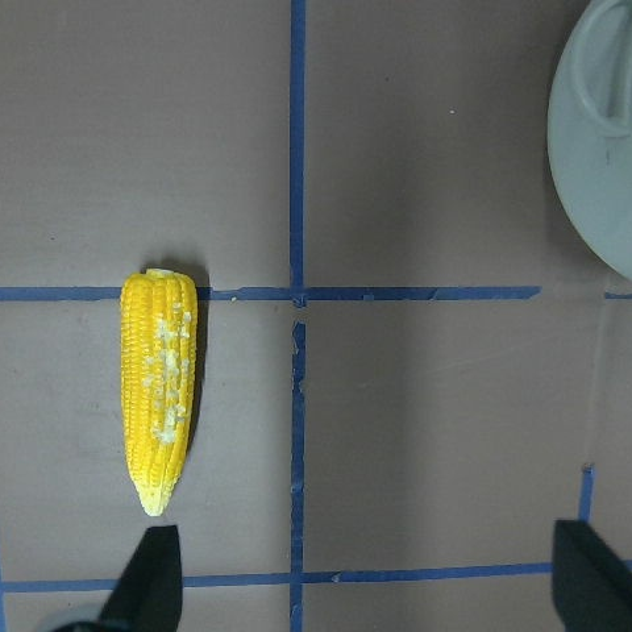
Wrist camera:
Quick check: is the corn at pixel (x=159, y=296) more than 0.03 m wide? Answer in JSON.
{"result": true}
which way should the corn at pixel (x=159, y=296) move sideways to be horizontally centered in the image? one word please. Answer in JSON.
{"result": "right"}
